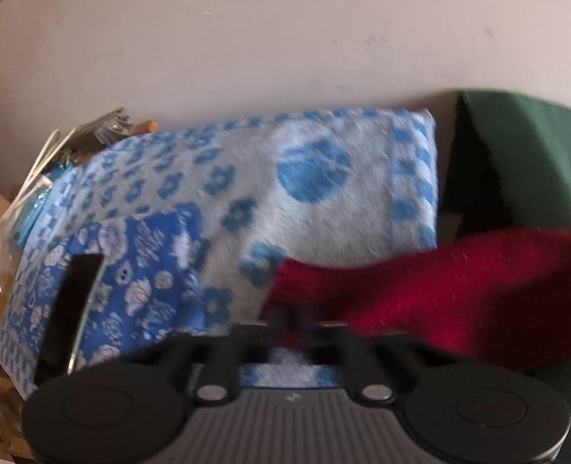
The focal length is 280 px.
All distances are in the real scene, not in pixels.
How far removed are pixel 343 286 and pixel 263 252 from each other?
6.3cm

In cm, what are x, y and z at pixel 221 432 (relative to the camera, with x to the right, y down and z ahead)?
(-1.3, 4.0, 4.5)

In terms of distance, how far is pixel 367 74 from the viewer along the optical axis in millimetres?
301

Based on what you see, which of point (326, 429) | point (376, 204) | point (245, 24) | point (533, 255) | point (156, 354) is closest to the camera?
point (326, 429)

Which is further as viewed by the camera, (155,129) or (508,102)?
(155,129)

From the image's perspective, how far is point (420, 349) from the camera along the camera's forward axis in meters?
0.076

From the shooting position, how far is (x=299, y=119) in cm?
28.2

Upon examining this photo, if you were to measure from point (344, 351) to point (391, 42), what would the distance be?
330 millimetres

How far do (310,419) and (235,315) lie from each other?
13.0 cm

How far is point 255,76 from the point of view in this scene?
338 mm

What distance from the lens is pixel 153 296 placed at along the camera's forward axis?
196 mm

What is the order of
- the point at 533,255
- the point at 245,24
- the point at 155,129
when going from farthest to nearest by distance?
the point at 155,129 > the point at 245,24 > the point at 533,255

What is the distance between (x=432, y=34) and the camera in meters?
0.231

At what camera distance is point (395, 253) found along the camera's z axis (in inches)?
6.80

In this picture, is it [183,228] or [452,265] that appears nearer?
[452,265]

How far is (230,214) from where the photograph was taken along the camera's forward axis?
0.221 m

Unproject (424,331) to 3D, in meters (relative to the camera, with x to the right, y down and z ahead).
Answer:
(0.076, 0.054, 0.133)

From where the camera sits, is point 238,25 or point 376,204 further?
point 238,25

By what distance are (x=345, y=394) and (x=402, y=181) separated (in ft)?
0.599

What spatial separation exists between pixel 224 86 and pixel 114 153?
209 mm

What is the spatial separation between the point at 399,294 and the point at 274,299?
7.1 centimetres

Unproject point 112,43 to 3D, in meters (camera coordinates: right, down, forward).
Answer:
(-0.271, -0.295, 0.302)

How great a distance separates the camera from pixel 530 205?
0.179m
